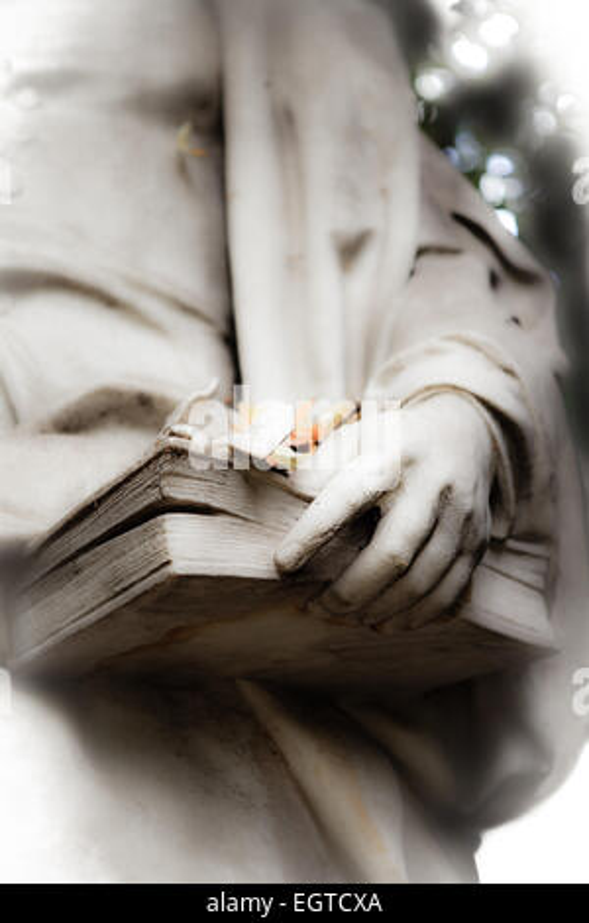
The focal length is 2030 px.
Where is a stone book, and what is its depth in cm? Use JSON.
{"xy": [234, 599], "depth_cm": 132.1}
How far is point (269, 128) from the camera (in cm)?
171.0
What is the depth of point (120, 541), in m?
1.31
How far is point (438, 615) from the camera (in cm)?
138.3
